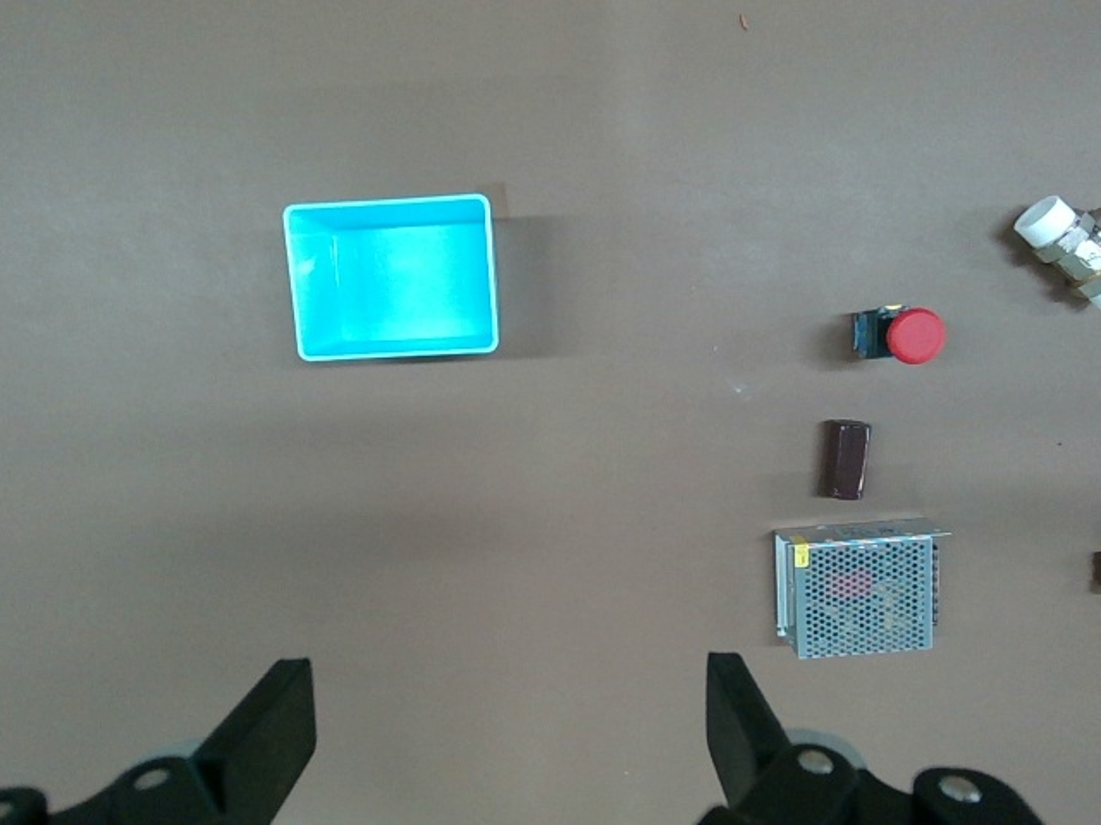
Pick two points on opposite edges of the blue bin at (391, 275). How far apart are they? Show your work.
Real size: about 15.2 cm
Opposite edges: (291, 285), (494, 272)
Size in the image = sqrt((494 - 291)^2 + (285 - 272)^2) = 203 px
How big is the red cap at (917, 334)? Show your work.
Real size: about 4.0 cm
Opposite edges: (895, 357), (937, 315)
Size in the image = sqrt((937 - 895)^2 + (357 - 315)^2) = 59 px
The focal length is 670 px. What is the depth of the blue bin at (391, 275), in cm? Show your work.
Depth = focal length * real size / size in the image = 670 * 15.2 / 203 = 50.2 cm
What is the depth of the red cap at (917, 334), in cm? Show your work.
Depth = focal length * real size / size in the image = 670 * 4.0 / 59 = 45.4 cm
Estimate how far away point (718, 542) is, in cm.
56.2
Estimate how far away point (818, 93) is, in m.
0.502
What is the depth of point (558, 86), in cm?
50.6
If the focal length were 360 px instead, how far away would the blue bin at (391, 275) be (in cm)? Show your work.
Depth = focal length * real size / size in the image = 360 * 15.2 / 203 = 27.0 cm
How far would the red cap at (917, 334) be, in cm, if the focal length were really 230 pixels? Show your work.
Depth = focal length * real size / size in the image = 230 * 4.0 / 59 = 15.6 cm
